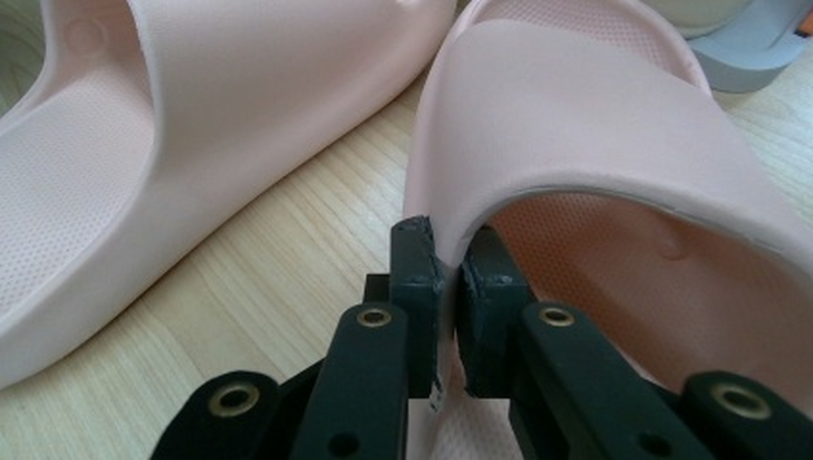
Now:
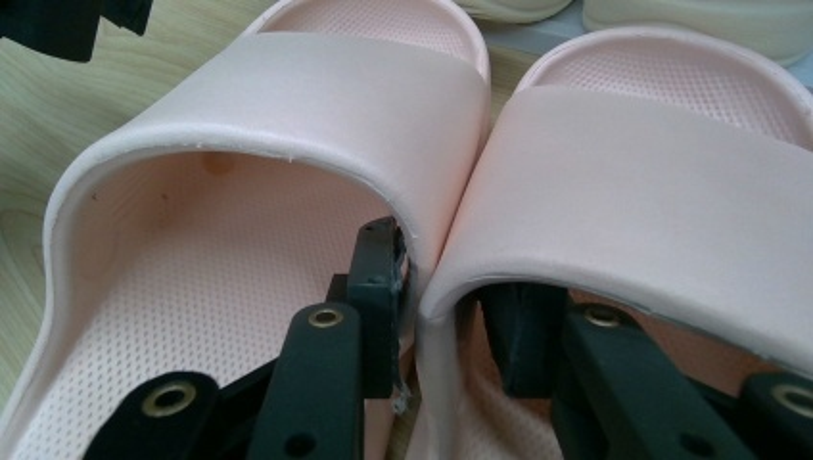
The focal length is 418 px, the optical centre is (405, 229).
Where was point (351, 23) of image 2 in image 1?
out of view
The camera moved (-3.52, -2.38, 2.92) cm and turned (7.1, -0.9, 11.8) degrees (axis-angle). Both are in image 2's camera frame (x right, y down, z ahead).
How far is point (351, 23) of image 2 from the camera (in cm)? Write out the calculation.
Same point in image 1: out of view, so can't triangulate
Estimated depth ≈ 17.0 cm
